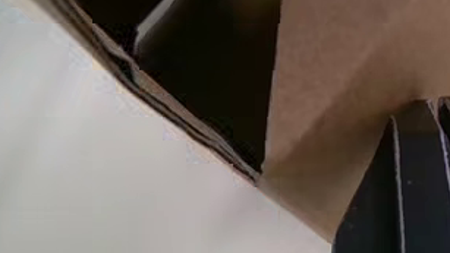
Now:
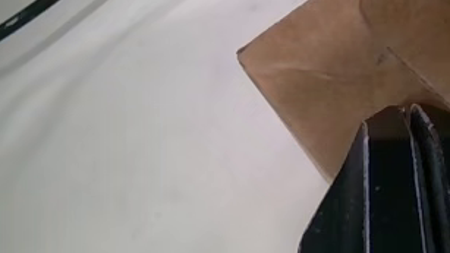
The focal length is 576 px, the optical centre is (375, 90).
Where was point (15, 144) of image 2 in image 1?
out of view
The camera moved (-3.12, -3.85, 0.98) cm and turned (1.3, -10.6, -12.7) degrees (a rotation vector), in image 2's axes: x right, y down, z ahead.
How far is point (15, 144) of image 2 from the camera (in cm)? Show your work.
In image 1: out of view, so can't triangulate
Estimated depth ≈ 21.2 cm
